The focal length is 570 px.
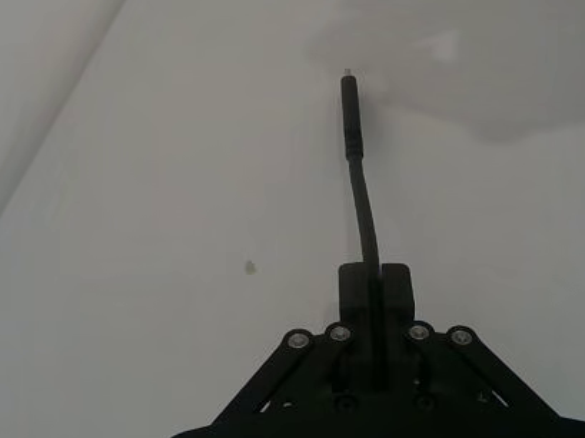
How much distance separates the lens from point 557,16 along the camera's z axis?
7.53 inches

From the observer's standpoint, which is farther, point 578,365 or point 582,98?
point 582,98

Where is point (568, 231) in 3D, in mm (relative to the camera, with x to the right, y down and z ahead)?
(84, 4, 164)

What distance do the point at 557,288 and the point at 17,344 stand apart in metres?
0.24

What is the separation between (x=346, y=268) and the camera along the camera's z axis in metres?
0.16

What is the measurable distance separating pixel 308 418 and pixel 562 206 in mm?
109

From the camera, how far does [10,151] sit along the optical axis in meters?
0.33

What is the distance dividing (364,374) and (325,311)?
0.06 meters

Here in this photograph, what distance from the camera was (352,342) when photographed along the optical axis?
145 mm

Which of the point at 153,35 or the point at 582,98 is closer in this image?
the point at 582,98

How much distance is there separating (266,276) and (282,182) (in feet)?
0.13

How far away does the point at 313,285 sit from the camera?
0.20 m

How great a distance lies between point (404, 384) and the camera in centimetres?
13.4

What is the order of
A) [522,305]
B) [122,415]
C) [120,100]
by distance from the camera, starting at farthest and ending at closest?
1. [120,100]
2. [122,415]
3. [522,305]

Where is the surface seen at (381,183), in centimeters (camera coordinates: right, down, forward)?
(3.2, -1.3, 20.3)

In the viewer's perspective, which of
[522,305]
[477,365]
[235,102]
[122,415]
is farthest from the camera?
[235,102]

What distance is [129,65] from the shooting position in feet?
1.00

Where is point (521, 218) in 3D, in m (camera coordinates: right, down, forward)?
(0.073, 0.000, 0.173)

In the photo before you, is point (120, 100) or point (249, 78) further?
point (120, 100)

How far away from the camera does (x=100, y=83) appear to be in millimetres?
312

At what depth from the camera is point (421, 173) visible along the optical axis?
0.20 m

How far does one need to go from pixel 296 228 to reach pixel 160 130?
0.10 meters

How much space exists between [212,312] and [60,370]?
80mm
